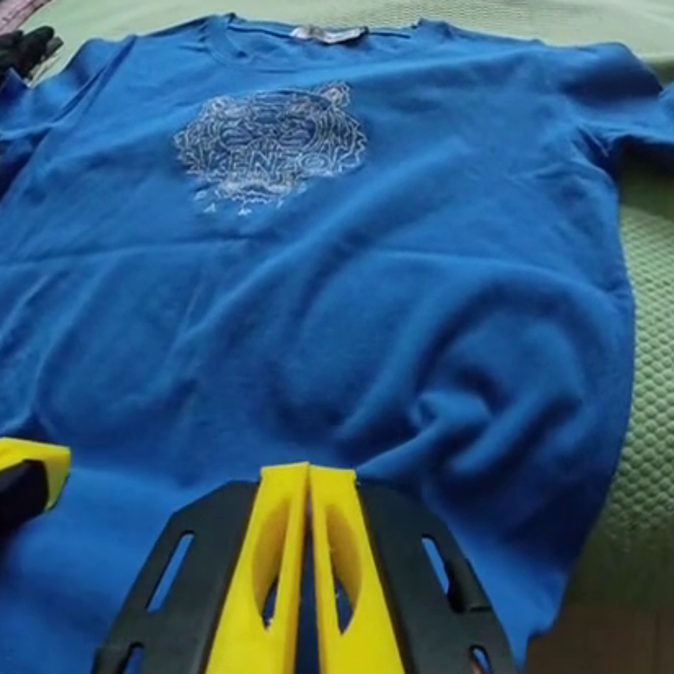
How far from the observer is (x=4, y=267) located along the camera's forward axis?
0.295 m

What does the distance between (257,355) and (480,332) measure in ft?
0.359

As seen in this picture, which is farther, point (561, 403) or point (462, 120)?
point (462, 120)

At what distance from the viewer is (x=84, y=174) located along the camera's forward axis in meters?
0.321

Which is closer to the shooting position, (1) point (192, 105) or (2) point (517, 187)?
(2) point (517, 187)

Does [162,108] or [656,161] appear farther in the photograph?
[162,108]

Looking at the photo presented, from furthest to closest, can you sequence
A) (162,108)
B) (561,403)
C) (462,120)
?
(162,108) → (462,120) → (561,403)

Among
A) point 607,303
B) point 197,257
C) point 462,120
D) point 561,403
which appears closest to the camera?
point 561,403

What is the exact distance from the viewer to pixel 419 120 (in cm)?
31.3

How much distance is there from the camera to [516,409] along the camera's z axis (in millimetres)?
201

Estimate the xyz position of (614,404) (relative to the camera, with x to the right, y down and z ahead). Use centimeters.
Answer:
(13.5, 2.5, 20.0)

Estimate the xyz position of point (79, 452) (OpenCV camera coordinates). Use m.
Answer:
(-0.144, 0.056, 0.225)

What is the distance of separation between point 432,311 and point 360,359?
0.042m

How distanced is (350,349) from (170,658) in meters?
0.175

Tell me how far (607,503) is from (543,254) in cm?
13.8

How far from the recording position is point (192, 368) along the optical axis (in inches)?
9.15

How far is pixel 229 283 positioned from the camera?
0.253 meters

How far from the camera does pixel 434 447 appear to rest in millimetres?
196

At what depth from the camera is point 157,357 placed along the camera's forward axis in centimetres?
23.9

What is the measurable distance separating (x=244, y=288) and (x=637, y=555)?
0.831 ft

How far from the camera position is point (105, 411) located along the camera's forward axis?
23.1 cm

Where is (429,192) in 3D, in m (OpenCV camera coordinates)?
(0.055, -0.090, 0.278)

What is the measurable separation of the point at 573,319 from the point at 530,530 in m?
0.107
